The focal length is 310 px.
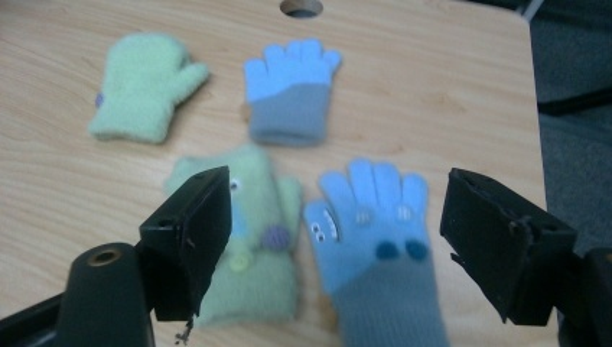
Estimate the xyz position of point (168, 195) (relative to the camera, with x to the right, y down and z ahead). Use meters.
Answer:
(-0.096, 0.016, 0.219)

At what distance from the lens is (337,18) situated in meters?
0.347

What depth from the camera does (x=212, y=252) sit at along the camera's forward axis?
8.4 cm

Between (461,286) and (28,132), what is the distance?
13.14 inches

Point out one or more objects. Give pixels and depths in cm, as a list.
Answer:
- plain green mitten [143,87]: 25.0 cm

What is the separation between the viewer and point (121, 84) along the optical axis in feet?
0.830

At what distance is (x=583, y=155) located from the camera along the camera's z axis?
1030 mm

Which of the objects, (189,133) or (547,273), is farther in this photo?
(189,133)

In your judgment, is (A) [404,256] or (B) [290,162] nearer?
(A) [404,256]

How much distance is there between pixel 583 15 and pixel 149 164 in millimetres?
2060

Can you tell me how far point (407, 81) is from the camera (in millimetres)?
292

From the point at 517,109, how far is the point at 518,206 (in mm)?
256

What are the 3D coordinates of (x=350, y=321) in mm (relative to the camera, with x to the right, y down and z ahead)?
(24, 79, 166)

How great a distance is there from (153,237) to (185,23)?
33.1 centimetres

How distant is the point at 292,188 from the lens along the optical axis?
0.209m

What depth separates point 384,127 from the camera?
0.260 meters

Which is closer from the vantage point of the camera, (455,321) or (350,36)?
(455,321)

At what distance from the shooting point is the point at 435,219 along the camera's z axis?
0.215 metres
